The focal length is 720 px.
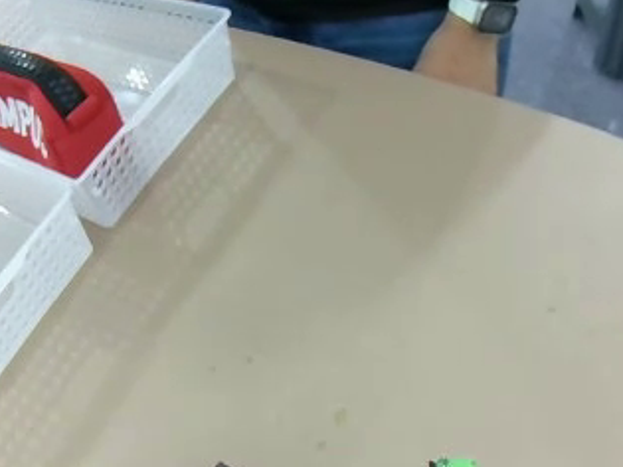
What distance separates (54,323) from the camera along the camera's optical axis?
20.79 inches

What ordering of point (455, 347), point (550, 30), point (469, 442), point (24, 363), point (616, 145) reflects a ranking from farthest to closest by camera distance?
point (550, 30), point (616, 145), point (24, 363), point (455, 347), point (469, 442)

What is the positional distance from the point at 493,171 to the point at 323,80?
181mm

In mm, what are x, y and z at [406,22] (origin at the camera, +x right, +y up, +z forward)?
(99, 223, 730)

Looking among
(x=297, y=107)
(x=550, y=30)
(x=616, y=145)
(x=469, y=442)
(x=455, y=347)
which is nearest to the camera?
(x=469, y=442)

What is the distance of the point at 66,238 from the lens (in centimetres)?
51.9

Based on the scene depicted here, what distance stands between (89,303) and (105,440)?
116 millimetres

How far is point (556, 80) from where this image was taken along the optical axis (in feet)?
6.06

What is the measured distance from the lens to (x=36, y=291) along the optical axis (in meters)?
0.51

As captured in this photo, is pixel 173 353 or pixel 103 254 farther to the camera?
pixel 103 254

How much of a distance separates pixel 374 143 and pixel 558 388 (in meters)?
0.25

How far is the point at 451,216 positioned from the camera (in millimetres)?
530

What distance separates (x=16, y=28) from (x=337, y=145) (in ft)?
1.29

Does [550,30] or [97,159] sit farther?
[550,30]

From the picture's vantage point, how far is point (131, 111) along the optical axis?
65.2 centimetres

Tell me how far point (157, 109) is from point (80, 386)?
0.22 metres

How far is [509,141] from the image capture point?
22.28 inches

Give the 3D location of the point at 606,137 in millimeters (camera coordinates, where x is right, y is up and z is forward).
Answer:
(241, 83, 554)

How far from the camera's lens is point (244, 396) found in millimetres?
470

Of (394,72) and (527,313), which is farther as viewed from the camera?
(394,72)

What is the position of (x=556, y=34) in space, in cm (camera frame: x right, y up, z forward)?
(70.8, 58.9, 195.5)

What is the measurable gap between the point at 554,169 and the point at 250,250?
0.808 ft

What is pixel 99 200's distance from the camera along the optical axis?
1.776ft
